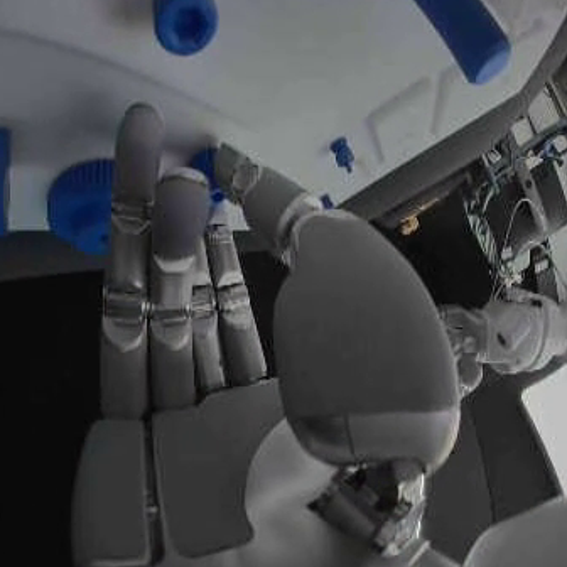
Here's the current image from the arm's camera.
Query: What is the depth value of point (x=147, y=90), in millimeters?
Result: around 60mm
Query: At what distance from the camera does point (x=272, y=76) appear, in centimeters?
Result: around 7.3cm
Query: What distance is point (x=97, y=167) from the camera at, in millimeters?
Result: around 73mm
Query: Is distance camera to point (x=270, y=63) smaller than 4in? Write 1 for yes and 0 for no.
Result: 1
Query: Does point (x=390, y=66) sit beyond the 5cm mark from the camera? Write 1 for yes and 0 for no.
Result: 1
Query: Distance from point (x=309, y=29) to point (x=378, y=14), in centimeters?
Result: around 3.2cm
